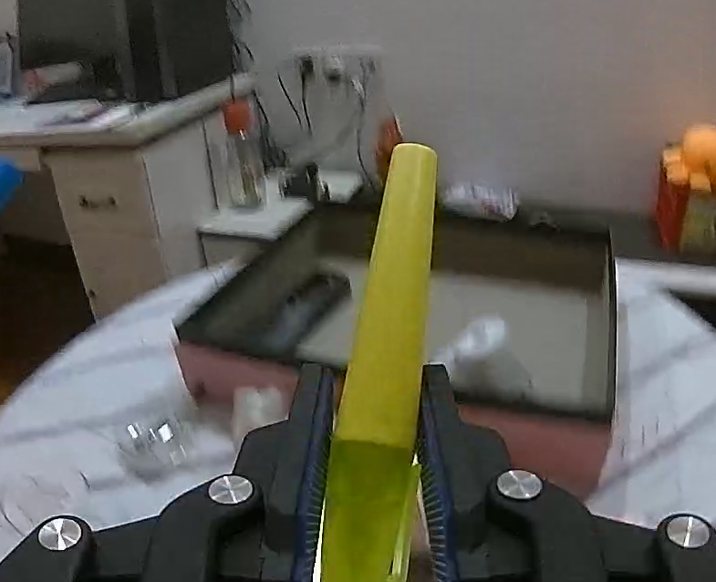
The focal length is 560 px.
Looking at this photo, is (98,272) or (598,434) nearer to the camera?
(598,434)

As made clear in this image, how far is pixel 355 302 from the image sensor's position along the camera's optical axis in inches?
18.38

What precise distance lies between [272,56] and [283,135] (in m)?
0.225

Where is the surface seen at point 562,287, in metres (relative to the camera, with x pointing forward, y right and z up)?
(0.463, 0.175, 0.001)

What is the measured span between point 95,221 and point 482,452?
4.165ft

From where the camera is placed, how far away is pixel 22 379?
4.834 ft

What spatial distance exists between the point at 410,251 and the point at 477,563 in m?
0.073

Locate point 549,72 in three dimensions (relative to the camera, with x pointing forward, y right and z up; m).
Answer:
(1.216, 0.458, 0.515)

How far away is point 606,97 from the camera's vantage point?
120.0 centimetres

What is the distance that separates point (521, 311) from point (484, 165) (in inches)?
40.17

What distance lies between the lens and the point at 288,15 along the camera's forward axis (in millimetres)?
1337

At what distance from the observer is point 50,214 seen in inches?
80.22

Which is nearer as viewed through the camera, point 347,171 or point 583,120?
point 583,120

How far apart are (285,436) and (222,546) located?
2.5 cm

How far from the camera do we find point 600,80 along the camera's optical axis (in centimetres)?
118.5

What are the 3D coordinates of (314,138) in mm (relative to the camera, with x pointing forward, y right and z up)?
(1489, -120, 413)

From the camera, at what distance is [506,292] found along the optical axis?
468 millimetres

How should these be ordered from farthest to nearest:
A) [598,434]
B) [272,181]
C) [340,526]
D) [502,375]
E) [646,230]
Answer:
[272,181], [646,230], [502,375], [598,434], [340,526]

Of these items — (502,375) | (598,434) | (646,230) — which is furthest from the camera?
(646,230)

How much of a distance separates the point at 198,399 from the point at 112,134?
85.7 centimetres

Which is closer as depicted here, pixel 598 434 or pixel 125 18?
pixel 598 434

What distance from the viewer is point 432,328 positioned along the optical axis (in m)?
0.432

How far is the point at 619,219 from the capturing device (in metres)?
1.280
